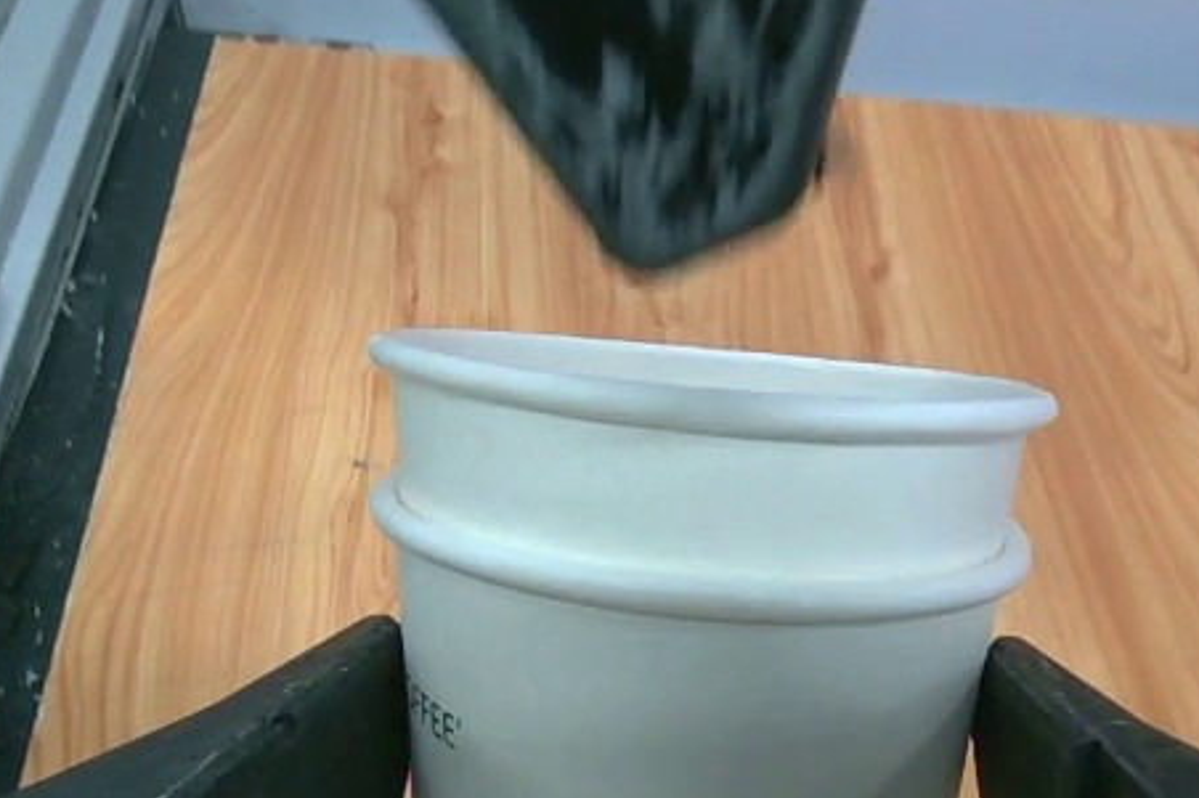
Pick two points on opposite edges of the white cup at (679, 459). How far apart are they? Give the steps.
Physical size ≈ 6.4 cm
Opposite edges: (399, 434), (1014, 489)
Size in the image = √((1014 − 399)² + (489 − 434)²) = 617 px
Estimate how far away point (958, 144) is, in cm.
49.9
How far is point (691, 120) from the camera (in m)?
0.063
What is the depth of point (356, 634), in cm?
13.8
